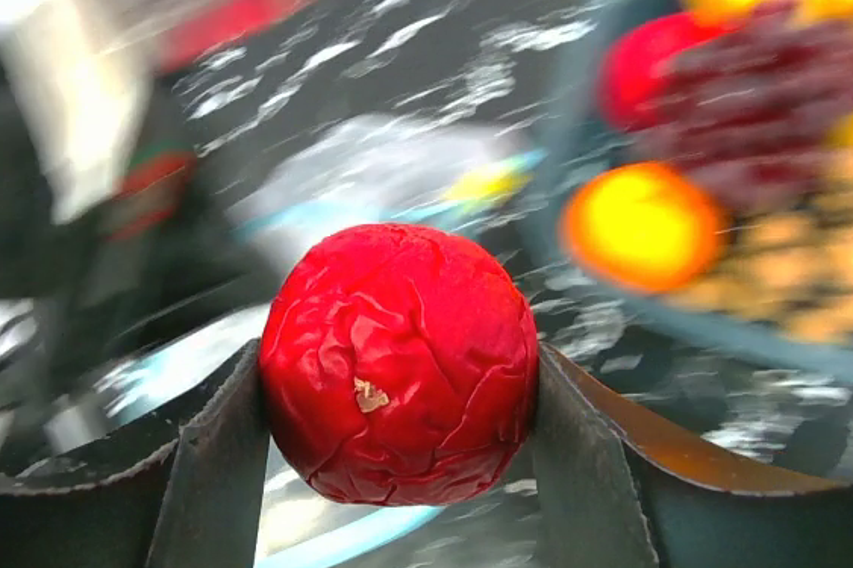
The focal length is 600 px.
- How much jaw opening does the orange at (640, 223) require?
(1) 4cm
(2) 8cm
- (2)
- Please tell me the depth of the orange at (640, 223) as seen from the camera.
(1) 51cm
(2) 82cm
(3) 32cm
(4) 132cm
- (3)
